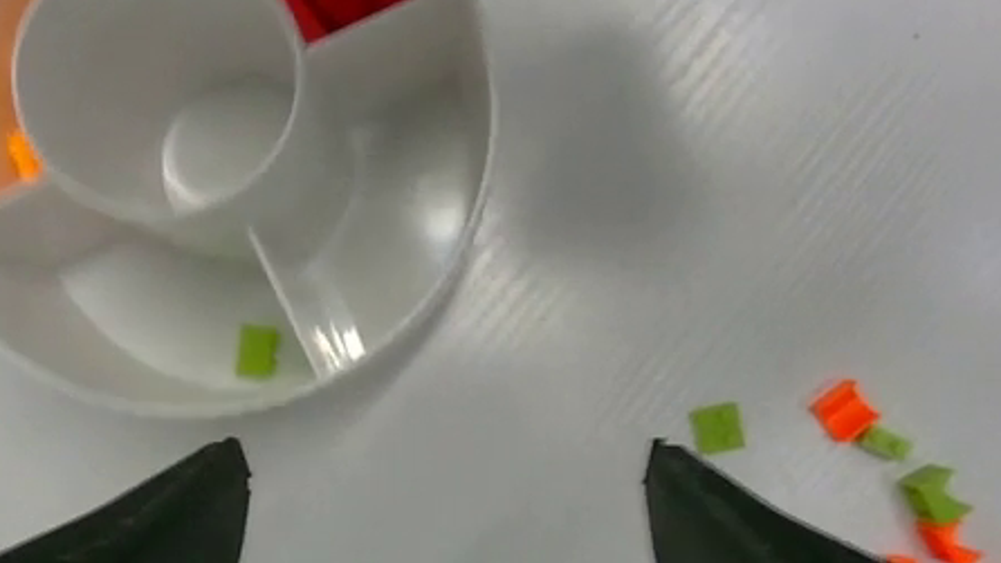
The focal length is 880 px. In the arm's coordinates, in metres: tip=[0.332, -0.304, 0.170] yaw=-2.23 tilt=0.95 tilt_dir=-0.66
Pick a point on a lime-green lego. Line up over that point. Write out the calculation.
Lime-green lego: at (256, 362)
Going straight down, the gripper lands at: (462, 443)
Error right in the picture ≈ -0.065 m
Error up in the picture ≈ 0.027 m
Picture right, in the arm's axes = (cos(yaw), sin(yaw)) = (cos(-2.23), sin(-2.23)) = (-0.612, -0.790)
Picture up, in the arm's axes = (-sin(yaw), cos(yaw)) = (0.790, -0.612)
Move = error right × picture right + error up × picture up = -0.065 × (-0.612, -0.790) + 0.027 × (0.790, -0.612) = (0.061, 0.035) m
New position = tip + move = (0.332, -0.304) + (0.061, 0.035) = (0.393, -0.269) m
Distance to move = √(0.061² + 0.035²) = 0.070 m
Lined up already (within 0.02 m)? 0.070 ≥ 0.02, so no
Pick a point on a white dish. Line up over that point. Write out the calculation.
White dish: at (117, 283)
Going straight down, the gripper lands at: (462, 443)
Error right in the picture ≈ -0.111 m
Error up in the picture ≈ 0.053 m
Picture right, in the arm's axes = (cos(yaw), sin(yaw)) = (cos(-2.23), sin(-2.23)) = (-0.612, -0.790)
Picture up, in the arm's axes = (-sin(yaw), cos(yaw)) = (0.790, -0.612)
Move = error right × picture right + error up × picture up = -0.111 × (-0.612, -0.790) + 0.053 × (0.790, -0.612) = (0.110, 0.055) m
New position = tip + move = (0.332, -0.304) + (0.110, 0.055) = (0.442, -0.249) m
Distance to move = √(0.110² + 0.055²) = 0.123 m
Lined up already (within 0.02 m)? 0.123 ≥ 0.02, so no
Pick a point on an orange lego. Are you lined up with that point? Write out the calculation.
Orange lego: at (840, 409)
Going straight down, the gripper lands at: (462, 443)
Error right in the picture ≈ 0.132 m
Error up in the picture ≈ 0.011 m
Picture right, in the arm's axes = (cos(yaw), sin(yaw)) = (cos(-2.23), sin(-2.23)) = (-0.612, -0.790)
Picture up, in the arm's axes = (-sin(yaw), cos(yaw)) = (0.790, -0.612)
Move = error right × picture right + error up × picture up = 0.132 × (-0.612, -0.790) + 0.011 × (0.790, -0.612) = (-0.072, -0.111) m
New position = tip + move = (0.332, -0.304) + (-0.072, -0.111) = (0.260, -0.415) m
Distance to move = √((-0.072)² + (-0.111)²) = 0.132 m
Lined up (within 0.02 m)? 0.132 ≥ 0.02, so no
